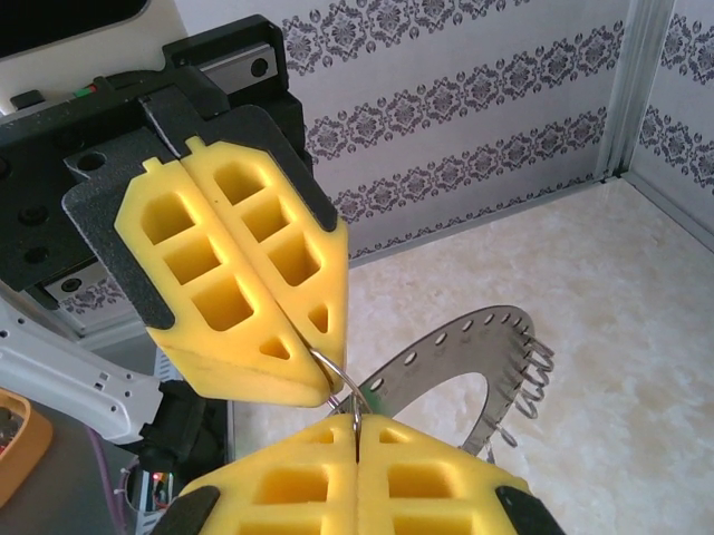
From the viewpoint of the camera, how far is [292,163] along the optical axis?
10.8 centimetres

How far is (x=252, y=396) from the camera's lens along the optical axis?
4.07 inches

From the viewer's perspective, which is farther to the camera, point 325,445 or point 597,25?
point 597,25

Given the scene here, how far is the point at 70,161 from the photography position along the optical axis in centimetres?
10.1

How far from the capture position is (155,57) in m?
0.12

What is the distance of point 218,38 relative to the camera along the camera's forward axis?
12.7 cm

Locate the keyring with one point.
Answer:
(446,359)

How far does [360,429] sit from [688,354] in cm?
59.3

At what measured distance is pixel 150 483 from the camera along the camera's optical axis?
0.57m

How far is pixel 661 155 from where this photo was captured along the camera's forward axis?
0.70 m

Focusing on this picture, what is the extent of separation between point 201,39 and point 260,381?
9.9 centimetres

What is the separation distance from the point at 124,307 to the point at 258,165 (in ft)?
2.55

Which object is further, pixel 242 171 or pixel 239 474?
pixel 242 171

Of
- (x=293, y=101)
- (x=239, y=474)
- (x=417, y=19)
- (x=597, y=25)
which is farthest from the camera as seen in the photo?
(x=597, y=25)

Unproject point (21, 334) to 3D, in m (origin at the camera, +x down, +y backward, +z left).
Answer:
(0.055, -0.377, 0.292)

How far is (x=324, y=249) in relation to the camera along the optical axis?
0.338 ft

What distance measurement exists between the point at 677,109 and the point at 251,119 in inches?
29.71

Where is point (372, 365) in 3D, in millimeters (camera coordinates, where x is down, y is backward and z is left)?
(129, -612, -21)
